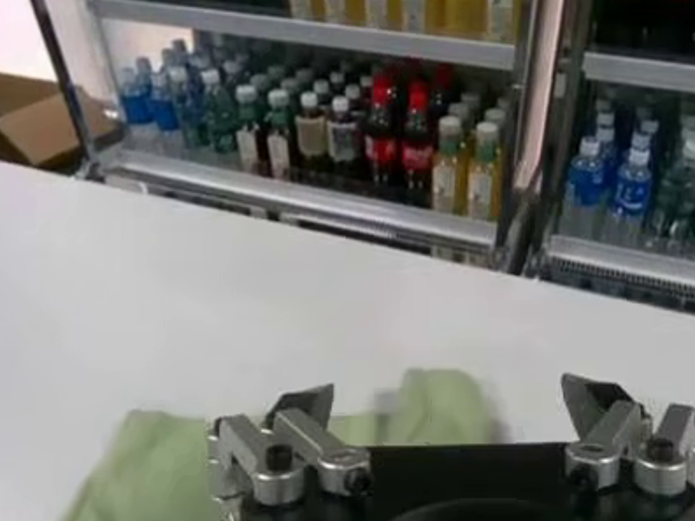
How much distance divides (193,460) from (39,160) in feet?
6.79

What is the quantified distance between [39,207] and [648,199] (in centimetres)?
90.2

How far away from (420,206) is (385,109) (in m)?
0.20

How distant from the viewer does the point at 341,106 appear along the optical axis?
112.0cm

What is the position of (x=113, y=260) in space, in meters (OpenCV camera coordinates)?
(-0.130, 0.000, 0.350)

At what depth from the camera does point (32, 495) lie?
0.23 m

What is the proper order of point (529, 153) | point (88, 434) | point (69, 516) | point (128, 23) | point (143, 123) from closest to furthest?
point (69, 516)
point (88, 434)
point (529, 153)
point (143, 123)
point (128, 23)

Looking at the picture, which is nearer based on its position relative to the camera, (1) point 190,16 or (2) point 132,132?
(1) point 190,16

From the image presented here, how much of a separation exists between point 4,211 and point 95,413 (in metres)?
0.20

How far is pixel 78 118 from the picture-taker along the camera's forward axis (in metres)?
1.33

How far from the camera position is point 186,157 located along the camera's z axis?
135.8cm

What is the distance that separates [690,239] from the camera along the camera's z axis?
0.94 m

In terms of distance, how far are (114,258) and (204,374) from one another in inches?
4.52

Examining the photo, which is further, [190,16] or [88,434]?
[190,16]

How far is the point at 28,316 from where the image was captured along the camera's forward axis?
31.5cm

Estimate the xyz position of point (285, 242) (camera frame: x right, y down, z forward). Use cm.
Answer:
(-3.5, -1.0, 35.0)

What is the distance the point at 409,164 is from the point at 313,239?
78.7cm

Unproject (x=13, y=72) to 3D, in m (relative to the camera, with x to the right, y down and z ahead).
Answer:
(-1.248, -0.709, 2.413)

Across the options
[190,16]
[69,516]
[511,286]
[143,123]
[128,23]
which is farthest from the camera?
[128,23]

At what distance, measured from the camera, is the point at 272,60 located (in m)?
1.34

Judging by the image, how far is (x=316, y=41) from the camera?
1.06 metres

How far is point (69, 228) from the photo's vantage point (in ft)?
1.24
